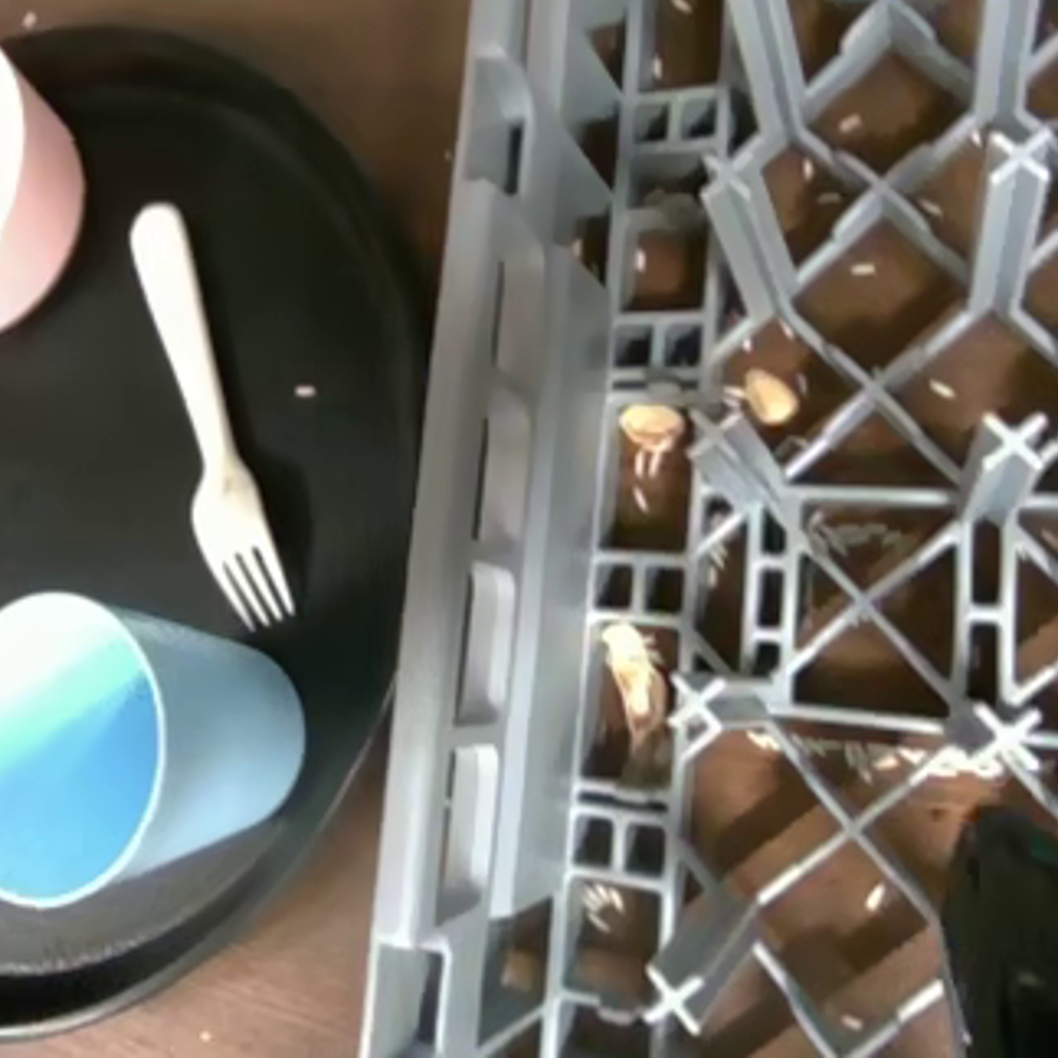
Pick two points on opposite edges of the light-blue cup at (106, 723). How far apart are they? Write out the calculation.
Physical size ≈ 7.4 cm
Edge pixels: (49, 594), (167, 860)
Apparent size = √((167 − 49)² + (860 − 594)²) = 291 px
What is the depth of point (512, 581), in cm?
24.8
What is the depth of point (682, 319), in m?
0.295
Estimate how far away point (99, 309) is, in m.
0.400
